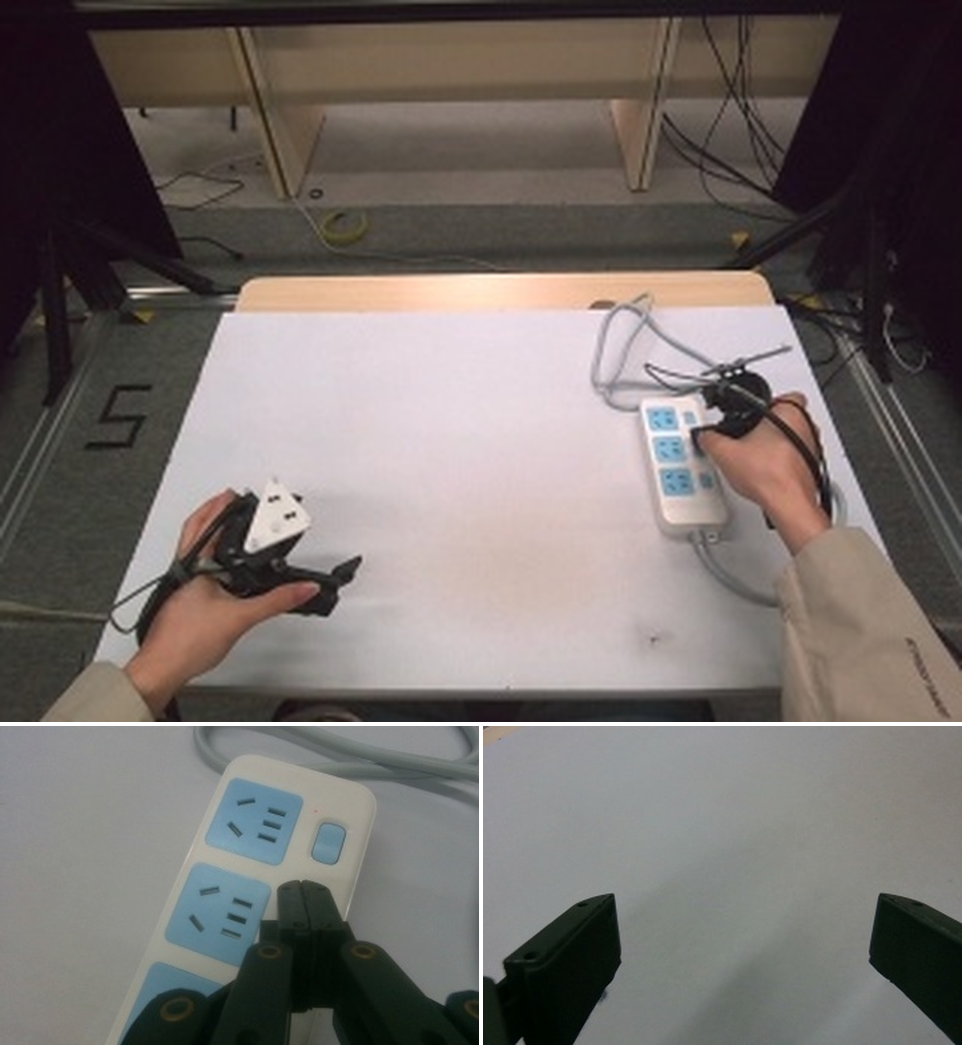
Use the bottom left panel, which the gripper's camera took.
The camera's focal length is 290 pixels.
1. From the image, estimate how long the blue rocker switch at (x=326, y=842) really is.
I'd say 17 millimeters.
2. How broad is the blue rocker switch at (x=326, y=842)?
Looks like 10 millimeters.
